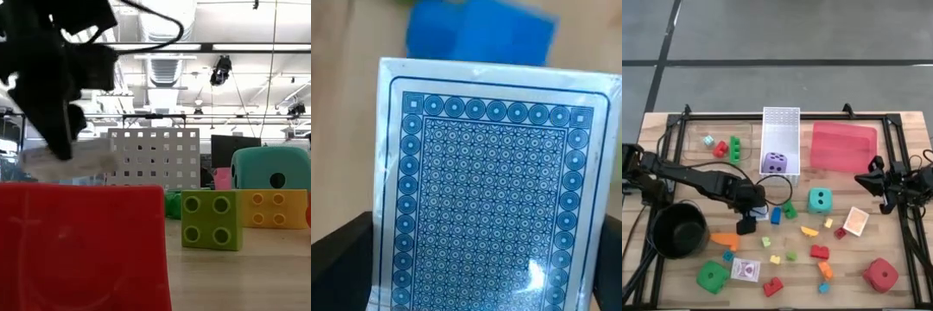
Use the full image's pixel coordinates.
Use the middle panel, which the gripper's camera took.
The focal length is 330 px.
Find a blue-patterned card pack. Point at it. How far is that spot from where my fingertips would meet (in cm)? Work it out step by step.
Where the fingertips would meet: pixel (480, 223), depth ≈ 11.0 cm
Blue-patterned card pack: pixel (493, 218), depth ≈ 8.9 cm
Forward = object depth - fingertip depth = 8.9 - 11.0 = -2.1 cm
Right of the fingertips ≈ 0.2 cm
Down from the fingertips ≈ -0.5 cm
Total distance = sqrt(forward^2 + right^2 + down^2) = sqrt((-2.1)^2 + 0.2^2 + (-0.5)^2) = 2.2 cm
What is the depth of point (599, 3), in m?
0.17
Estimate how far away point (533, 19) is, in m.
0.14
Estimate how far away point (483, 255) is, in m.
0.09
